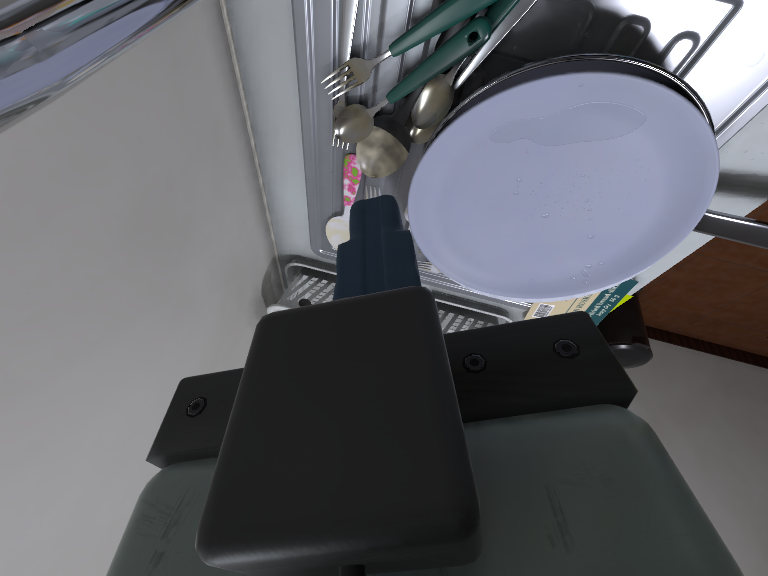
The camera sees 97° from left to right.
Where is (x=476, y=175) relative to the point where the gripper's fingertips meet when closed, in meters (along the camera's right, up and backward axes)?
(0.095, 0.084, -0.188)

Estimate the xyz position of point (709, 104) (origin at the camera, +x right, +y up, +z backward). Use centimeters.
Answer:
(29.6, 16.7, -30.9)

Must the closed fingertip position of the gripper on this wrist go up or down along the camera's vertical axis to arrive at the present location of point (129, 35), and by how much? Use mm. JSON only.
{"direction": "up", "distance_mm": 43}

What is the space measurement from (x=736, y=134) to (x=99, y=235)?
0.57 m

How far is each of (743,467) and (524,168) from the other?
2.28 m

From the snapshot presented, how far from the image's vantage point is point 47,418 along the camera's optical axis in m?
0.26

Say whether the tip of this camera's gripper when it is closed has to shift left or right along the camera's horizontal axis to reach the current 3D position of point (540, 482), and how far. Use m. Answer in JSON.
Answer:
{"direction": "right", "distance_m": 0.026}

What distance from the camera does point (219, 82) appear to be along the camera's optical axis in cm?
35.5

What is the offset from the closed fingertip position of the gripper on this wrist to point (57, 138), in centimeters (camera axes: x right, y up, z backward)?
(-20.2, 6.4, -5.7)

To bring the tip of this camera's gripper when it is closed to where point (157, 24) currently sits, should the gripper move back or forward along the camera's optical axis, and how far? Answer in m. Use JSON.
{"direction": "back", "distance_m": 0.049}

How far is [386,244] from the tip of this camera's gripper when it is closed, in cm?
4.0

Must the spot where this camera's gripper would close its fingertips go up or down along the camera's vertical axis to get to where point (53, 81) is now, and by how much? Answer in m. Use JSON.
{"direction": "up", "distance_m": 0.020}

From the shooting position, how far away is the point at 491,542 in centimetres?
4.7

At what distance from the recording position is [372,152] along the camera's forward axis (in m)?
0.42

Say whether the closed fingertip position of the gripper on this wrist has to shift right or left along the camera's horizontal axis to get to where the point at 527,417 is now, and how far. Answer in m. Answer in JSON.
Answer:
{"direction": "right", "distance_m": 0.028}

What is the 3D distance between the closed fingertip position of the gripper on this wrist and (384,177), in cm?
32.4

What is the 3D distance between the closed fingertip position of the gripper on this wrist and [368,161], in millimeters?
307

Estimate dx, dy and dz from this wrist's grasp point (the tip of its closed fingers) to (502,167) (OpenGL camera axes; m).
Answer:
(0.117, 0.088, -0.175)

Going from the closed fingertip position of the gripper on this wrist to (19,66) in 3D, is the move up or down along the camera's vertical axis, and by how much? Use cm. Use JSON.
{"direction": "up", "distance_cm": 1.8}

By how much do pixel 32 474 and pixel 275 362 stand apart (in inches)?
13.65
